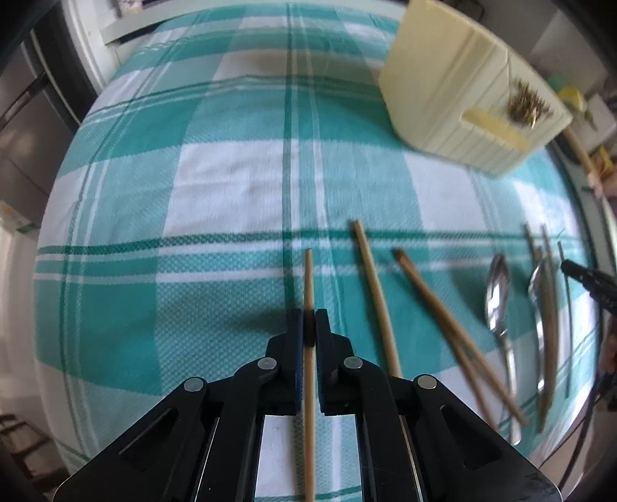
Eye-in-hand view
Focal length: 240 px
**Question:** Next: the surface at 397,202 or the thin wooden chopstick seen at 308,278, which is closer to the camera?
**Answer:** thin wooden chopstick seen at 308,278

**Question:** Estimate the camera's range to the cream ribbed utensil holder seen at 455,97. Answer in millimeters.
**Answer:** 115

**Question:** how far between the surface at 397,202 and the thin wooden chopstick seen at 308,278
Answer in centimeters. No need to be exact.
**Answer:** 8

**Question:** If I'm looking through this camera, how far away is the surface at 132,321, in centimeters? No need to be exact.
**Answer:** 11

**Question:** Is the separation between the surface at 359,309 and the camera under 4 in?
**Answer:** No

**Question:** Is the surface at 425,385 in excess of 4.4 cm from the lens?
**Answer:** Yes

